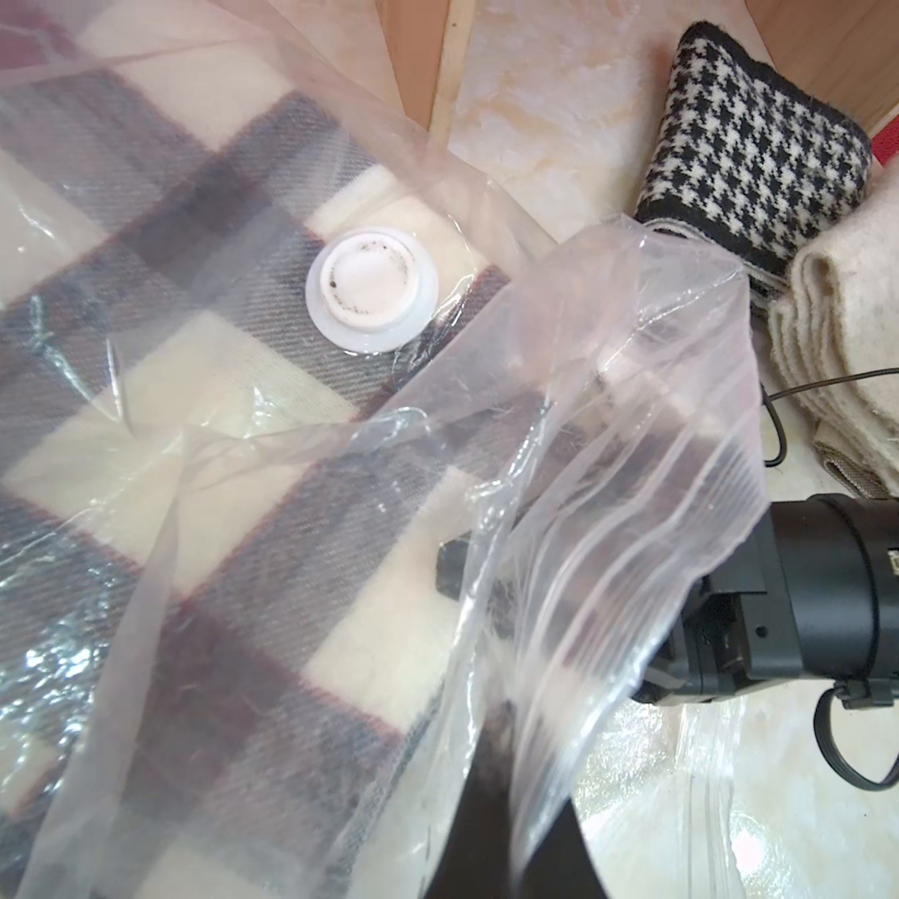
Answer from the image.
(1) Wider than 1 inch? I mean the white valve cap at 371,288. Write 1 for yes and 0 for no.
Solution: 1
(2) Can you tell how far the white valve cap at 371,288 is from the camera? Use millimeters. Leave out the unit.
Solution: 203
